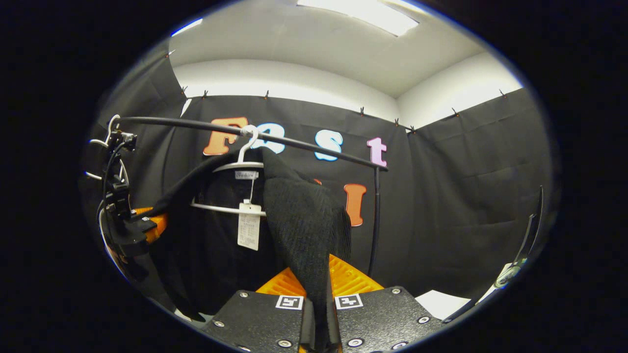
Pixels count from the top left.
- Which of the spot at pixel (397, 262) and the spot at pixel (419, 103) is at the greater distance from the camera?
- the spot at pixel (419, 103)
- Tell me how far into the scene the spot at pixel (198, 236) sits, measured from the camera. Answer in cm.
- ~24.4 cm
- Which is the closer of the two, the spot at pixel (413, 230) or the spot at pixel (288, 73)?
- the spot at pixel (413, 230)
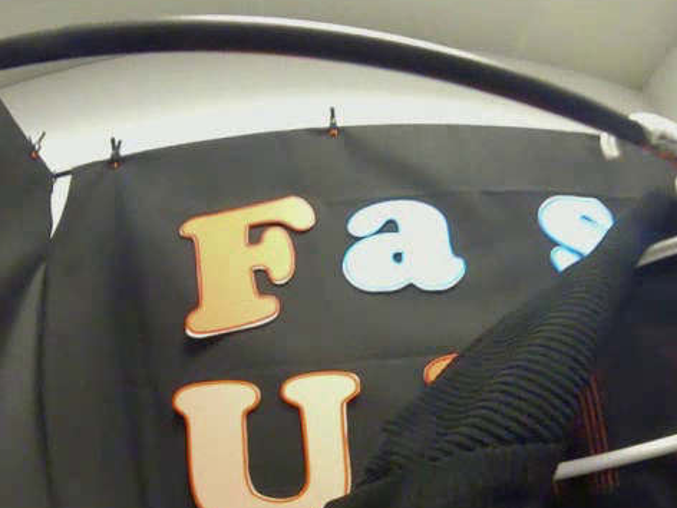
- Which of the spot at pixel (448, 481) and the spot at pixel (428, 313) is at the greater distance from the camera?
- the spot at pixel (428, 313)
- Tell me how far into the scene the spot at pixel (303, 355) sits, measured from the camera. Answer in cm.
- ~74.9 cm
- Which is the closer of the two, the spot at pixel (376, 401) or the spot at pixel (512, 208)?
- the spot at pixel (376, 401)
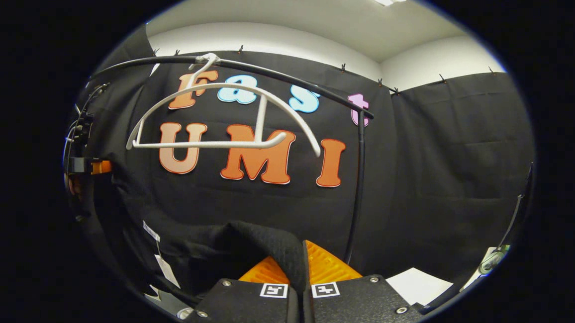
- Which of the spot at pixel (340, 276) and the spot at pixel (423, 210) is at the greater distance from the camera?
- the spot at pixel (423, 210)
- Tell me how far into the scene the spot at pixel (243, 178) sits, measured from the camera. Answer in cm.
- ~82.7 cm
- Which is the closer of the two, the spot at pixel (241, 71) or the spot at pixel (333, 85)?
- the spot at pixel (241, 71)
